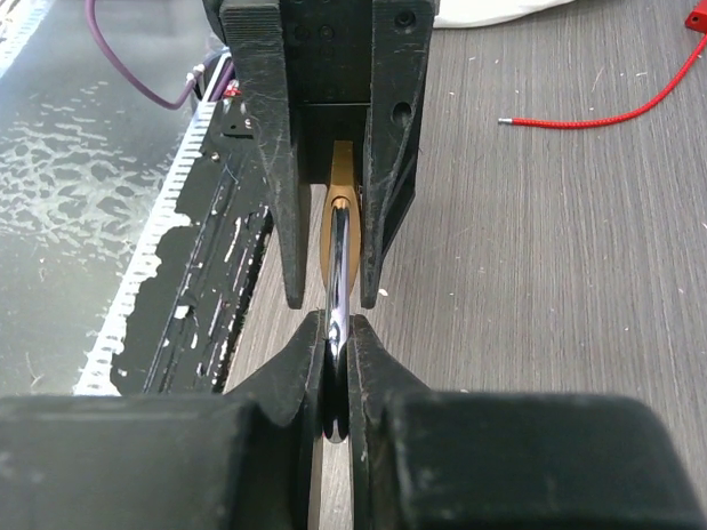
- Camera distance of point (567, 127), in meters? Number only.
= 0.430
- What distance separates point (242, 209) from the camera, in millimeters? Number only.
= 448
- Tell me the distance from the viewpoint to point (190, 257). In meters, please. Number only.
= 0.428
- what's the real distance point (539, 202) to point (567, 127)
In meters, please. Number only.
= 0.091
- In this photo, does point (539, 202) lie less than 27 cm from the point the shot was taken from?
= no
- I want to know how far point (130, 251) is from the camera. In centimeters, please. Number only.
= 44.2
